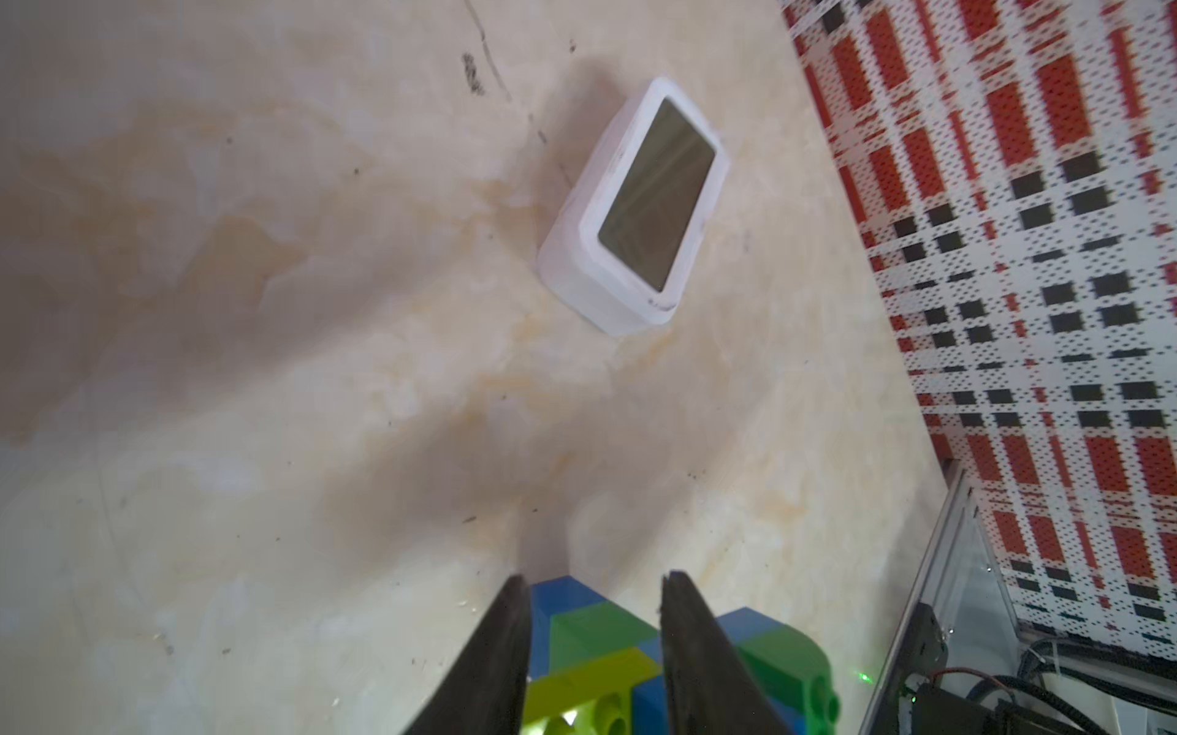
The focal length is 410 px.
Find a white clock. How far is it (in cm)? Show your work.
Pixel: (642, 198)
Opposite edges: (587, 319), (697, 109)
Apparent span = √((697 − 587)² + (319 − 109)²) = 237 px
True span ≈ 14.1 cm
Depth = focal length × true span ÷ apparent span = 410 × 14.1 ÷ 237 = 24.4 cm
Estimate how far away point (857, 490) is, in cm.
40.0
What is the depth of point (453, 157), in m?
0.217
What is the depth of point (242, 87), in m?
0.171
